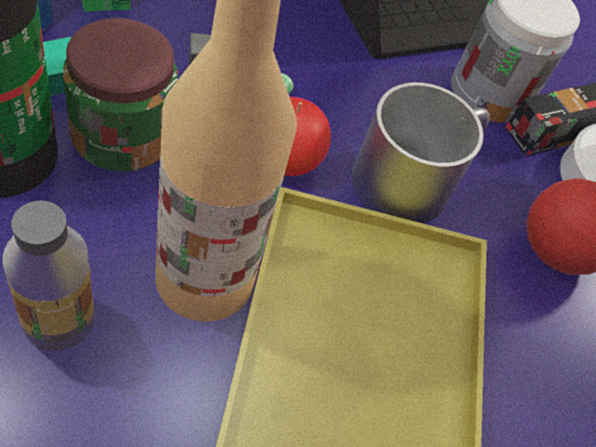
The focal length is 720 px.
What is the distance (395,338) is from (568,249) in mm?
159

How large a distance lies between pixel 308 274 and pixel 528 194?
23.8 cm

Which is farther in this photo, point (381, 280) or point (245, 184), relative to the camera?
point (381, 280)

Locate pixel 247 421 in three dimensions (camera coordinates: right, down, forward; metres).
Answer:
(-0.035, 0.137, 0.497)

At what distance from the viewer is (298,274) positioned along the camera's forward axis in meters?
0.57

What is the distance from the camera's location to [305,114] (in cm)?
58.8

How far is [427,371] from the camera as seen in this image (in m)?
0.54

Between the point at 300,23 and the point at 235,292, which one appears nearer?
the point at 235,292

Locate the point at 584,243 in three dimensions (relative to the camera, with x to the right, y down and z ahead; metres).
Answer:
(0.228, 0.016, 0.570)

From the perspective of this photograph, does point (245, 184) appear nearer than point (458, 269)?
Yes

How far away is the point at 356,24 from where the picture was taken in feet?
2.45

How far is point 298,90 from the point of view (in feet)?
2.26

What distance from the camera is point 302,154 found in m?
0.59

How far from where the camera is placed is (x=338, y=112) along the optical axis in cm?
68.3

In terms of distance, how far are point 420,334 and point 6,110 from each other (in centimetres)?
34.5

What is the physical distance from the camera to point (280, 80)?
0.38m

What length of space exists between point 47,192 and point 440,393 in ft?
1.13
